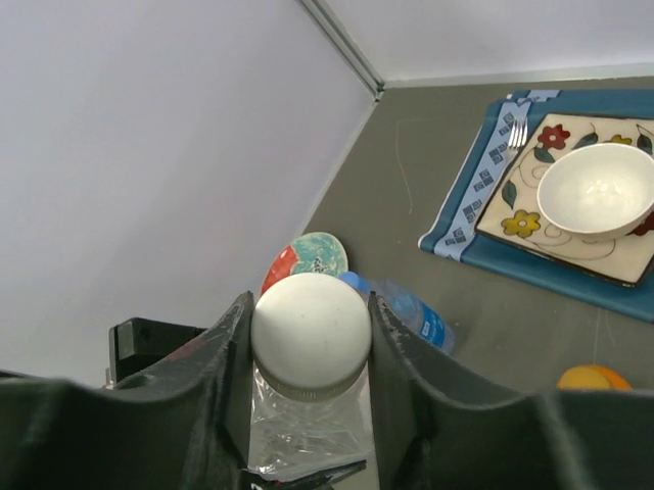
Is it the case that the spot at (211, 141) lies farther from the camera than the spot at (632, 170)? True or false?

true

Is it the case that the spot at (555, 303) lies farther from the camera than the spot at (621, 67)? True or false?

false

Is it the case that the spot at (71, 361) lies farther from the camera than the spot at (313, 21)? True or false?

false

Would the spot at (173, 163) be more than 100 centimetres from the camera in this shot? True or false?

false

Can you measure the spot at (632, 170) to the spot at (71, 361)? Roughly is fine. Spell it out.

eighty-eight centimetres

